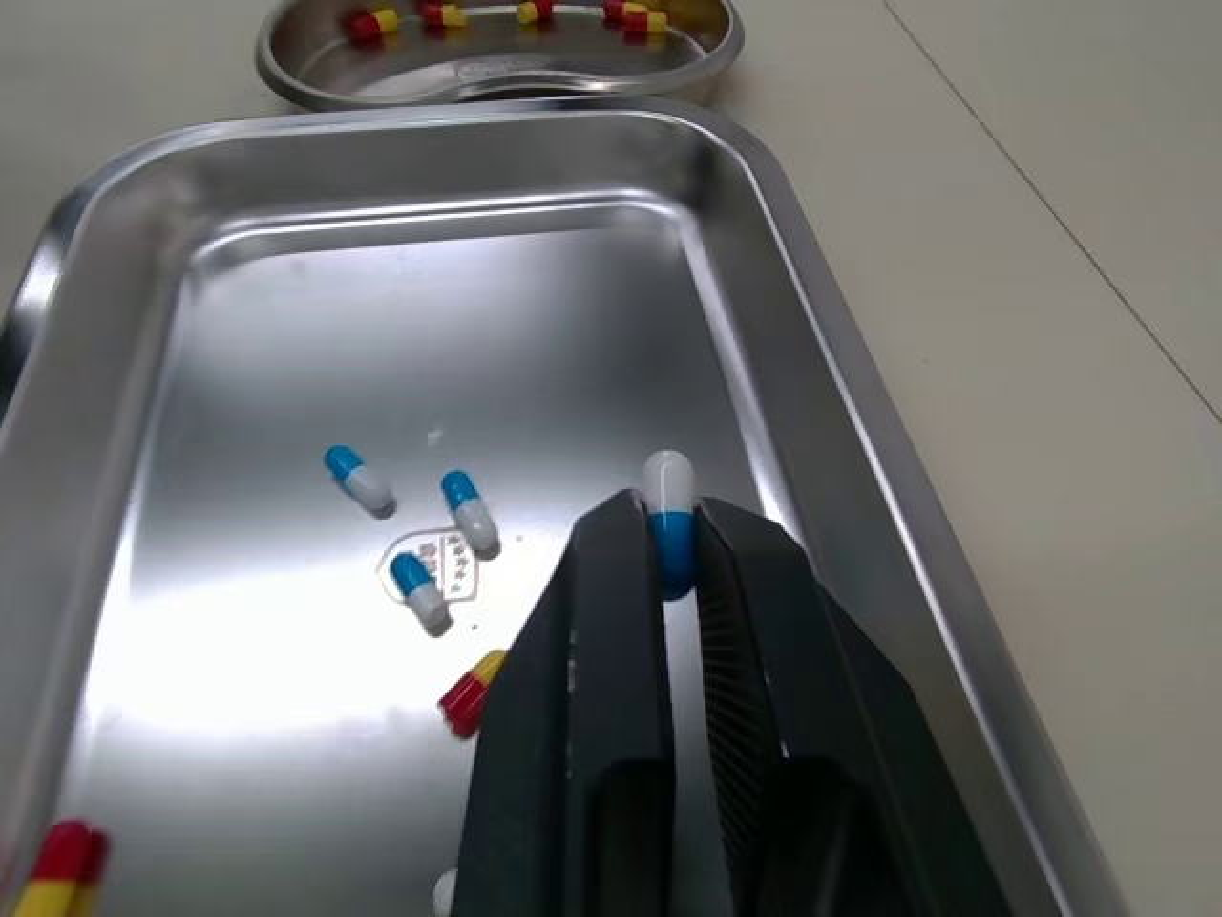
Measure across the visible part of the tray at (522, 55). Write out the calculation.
Physical size ≈ 17.6 cm
Endpoints: (256, 55), (737, 55)
Size in the image = 737 - 256 = 481 px
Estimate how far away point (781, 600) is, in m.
0.072
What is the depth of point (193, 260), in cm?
23.4
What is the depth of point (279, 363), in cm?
21.3
